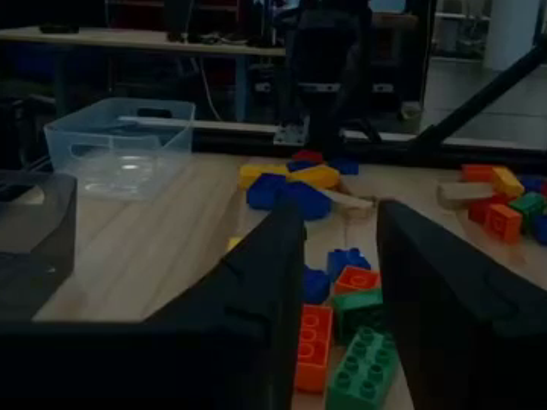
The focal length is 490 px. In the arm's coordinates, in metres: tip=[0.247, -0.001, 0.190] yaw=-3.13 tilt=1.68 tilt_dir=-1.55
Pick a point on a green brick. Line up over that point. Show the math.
Green brick: at (360, 381)
Spot straight below the gripper: below the picture
Error right in the picture ~ 0.037 m
Error up in the picture ~ 0.163 m
Picture right, in the arm's axes = (cos(yaw), sin(yaw)) = (cos(-3.13), sin(-3.13)) = (-1.000, -0.012)
Picture up, in the arm's axes = (-sin(yaw), cos(yaw)) = (0.012, -1.000)
Move = error right * picture right + error up * picture up = 0.037 * (-1.000, -0.012) + 0.163 * (0.012, -1.000) = (-0.035, -0.163) m
Target = tip + move = (0.247, -0.001) + (-0.035, -0.163) = (0.212, -0.164) m
Length of the move = sqrt((-0.035)**2 + (-0.163)**2) = 0.167 m
Already lined up (within 0.02 m)? 0.167 >= 0.02, so no
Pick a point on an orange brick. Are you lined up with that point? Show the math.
Orange brick: at (316, 313)
Spot straight below the gripper: below the picture
Error right in the picture ~ 0.010 m
Error up in the picture ~ 0.225 m
Picture right, in the arm's axes = (cos(yaw), sin(yaw)) = (cos(-3.13), sin(-3.13)) = (-1.000, -0.012)
Picture up, in the arm's axes = (-sin(yaw), cos(yaw)) = (0.012, -1.000)
Move = error right * picture right + error up * picture up = 0.010 * (-1.000, -0.012) + 0.225 * (0.012, -1.000) = (-0.007, -0.225) m
Target = tip + move = (0.247, -0.001) + (-0.007, -0.225) = (0.240, -0.226) m
Length of the move = sqrt((-0.007)**2 + (-0.225)**2) = 0.225 m
Lined up (within 0.02 m)? 0.225 >= 0.02, so no
